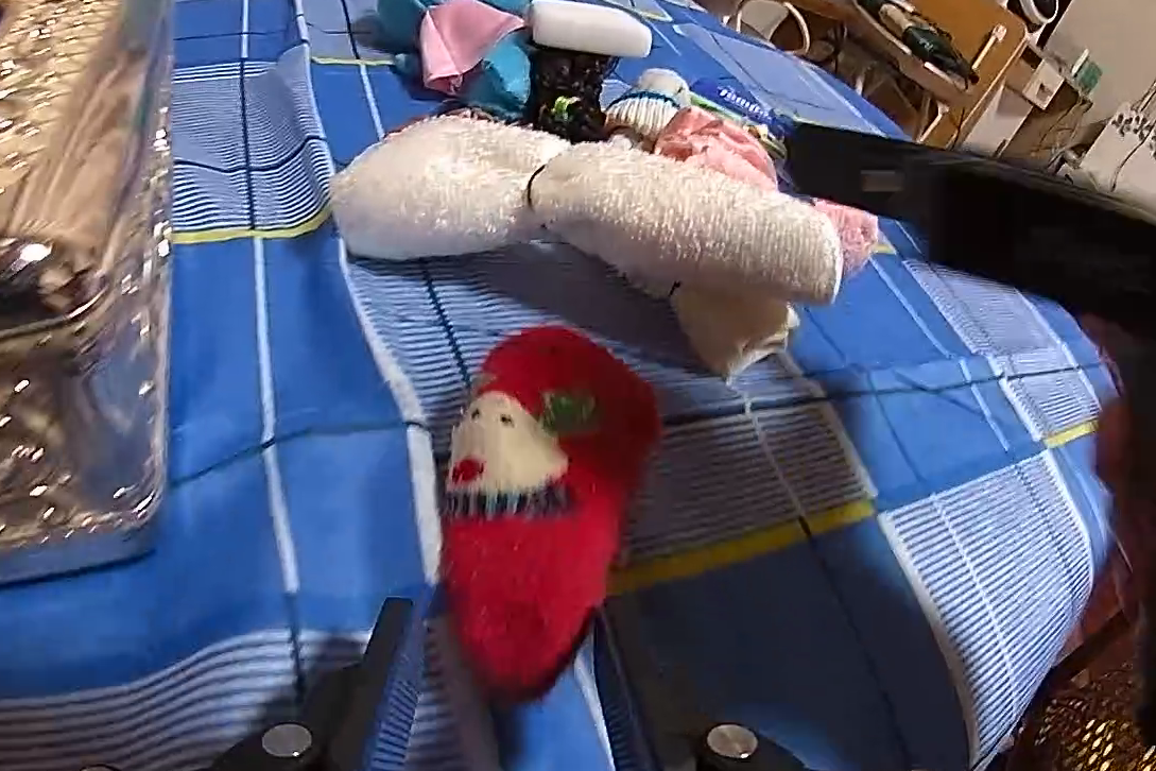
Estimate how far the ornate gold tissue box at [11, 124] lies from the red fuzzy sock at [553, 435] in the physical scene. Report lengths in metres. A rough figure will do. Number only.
0.13
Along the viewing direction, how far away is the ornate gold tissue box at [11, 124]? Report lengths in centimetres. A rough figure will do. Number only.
8
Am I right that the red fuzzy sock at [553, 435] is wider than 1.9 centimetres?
Yes
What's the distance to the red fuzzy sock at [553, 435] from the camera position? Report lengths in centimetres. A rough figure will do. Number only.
15
